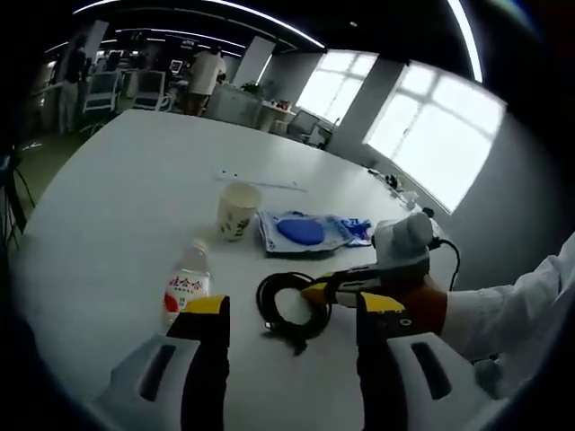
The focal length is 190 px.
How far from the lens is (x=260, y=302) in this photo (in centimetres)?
23.4

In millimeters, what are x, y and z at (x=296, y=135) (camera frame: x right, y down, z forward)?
(61, -1304, 2970)

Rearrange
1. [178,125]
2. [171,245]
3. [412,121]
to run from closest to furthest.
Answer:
[171,245], [178,125], [412,121]

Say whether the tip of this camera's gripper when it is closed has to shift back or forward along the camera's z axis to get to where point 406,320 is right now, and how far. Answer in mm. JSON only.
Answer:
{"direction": "back", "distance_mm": 53}

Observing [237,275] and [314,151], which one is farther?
[314,151]

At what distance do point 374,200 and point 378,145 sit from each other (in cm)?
208.7

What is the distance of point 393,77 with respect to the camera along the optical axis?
2.136 m

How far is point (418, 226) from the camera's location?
160 millimetres

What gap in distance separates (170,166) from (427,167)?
8.442 feet

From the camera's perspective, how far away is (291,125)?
2997 mm

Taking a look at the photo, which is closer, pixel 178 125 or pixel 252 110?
pixel 178 125

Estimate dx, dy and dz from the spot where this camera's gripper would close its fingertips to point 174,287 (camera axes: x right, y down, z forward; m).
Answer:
(-0.113, 0.022, 0.024)

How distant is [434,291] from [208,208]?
38.3cm

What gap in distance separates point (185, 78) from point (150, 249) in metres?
3.135

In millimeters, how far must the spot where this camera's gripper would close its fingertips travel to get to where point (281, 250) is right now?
195

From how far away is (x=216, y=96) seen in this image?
4.115ft

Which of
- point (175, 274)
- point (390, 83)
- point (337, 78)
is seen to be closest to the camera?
point (175, 274)

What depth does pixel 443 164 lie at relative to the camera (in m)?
1.732

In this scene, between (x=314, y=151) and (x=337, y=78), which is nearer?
(x=314, y=151)

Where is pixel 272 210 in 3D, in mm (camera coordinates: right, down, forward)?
(-47, -7, 429)

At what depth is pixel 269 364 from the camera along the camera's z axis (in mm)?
169

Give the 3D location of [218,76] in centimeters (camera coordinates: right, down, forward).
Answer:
(-103.9, -190.8, 198.3)

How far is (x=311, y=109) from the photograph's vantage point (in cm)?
376.8

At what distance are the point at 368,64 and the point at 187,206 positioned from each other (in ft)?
12.797

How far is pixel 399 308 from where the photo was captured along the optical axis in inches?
3.34

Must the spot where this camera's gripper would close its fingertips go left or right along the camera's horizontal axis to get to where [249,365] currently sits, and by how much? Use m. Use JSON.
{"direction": "left", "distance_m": 0.047}
